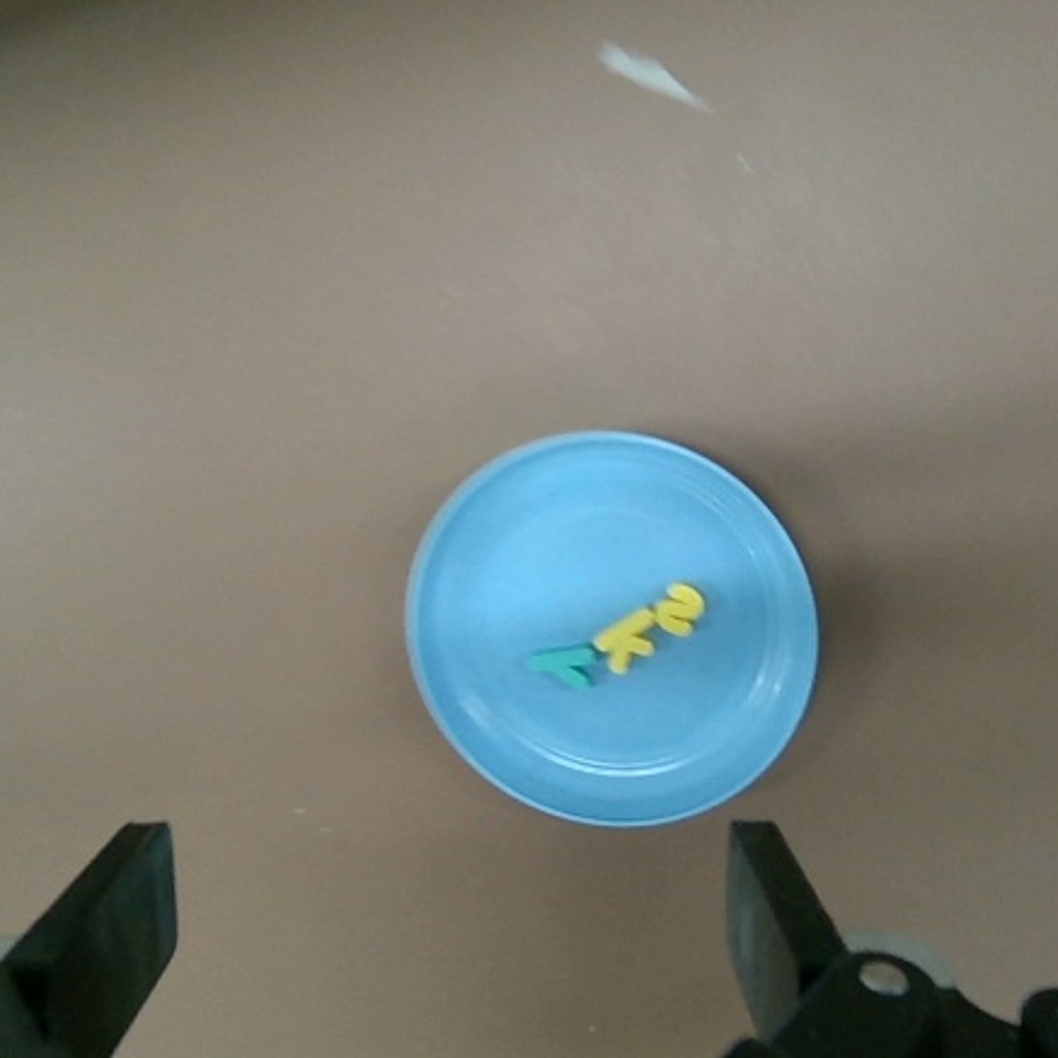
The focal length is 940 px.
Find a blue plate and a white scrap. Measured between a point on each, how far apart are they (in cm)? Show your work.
Blue plate: at (531, 526), depth ≈ 46.7 cm
White scrap: at (652, 73), depth ≈ 42.8 cm
Difference across the image ≈ 21.6 cm
Depth difference = 46.7 − 42.8 = 3.9 cm
Total distance = √(difference across the image² + depth difference²) = √(21.6² + 3.9²) = 21.9 cm
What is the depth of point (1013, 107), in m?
0.399
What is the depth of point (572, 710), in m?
0.478
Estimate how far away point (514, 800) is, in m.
0.501
